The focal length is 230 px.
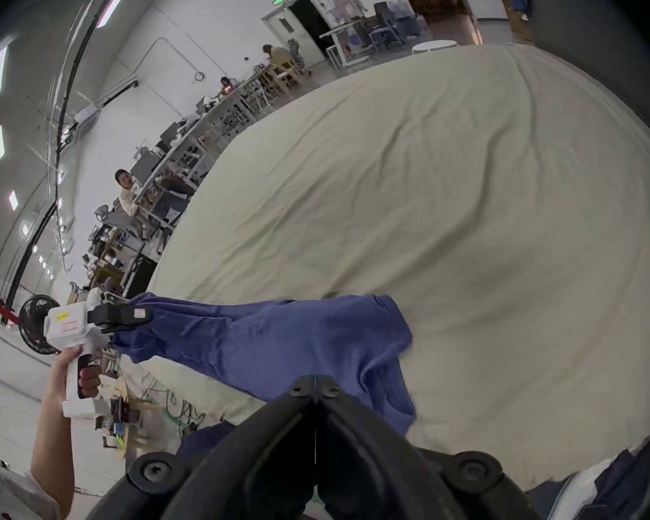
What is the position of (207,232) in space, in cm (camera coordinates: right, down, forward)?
(-39.5, -9.6, 70.3)

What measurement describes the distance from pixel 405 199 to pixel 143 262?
1.991 meters

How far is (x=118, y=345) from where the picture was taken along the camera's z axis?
0.269 meters

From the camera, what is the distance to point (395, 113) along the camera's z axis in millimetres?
516

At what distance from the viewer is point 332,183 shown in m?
0.475

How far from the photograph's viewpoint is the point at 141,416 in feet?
3.701

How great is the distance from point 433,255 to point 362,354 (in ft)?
0.516

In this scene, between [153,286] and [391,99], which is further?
[153,286]

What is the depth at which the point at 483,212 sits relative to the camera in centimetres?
27.4

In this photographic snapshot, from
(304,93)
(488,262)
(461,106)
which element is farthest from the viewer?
(304,93)

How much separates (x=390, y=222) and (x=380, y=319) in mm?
161

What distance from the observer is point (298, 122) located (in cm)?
84.1

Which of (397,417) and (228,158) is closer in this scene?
(397,417)

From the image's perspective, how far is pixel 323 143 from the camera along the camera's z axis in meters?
0.603

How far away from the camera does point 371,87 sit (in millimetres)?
707

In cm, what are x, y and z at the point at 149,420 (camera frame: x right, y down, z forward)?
(-130.3, 118.0, 107.1)

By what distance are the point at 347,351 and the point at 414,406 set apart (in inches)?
3.93

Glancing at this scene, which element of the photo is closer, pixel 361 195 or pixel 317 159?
pixel 361 195

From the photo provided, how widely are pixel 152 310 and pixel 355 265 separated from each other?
1.118 feet

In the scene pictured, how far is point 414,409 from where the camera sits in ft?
0.653

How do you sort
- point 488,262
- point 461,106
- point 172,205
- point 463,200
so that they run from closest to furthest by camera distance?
1. point 488,262
2. point 463,200
3. point 461,106
4. point 172,205

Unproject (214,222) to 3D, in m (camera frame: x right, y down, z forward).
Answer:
(-0.375, -0.135, 0.717)

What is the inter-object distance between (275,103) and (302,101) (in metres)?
3.809
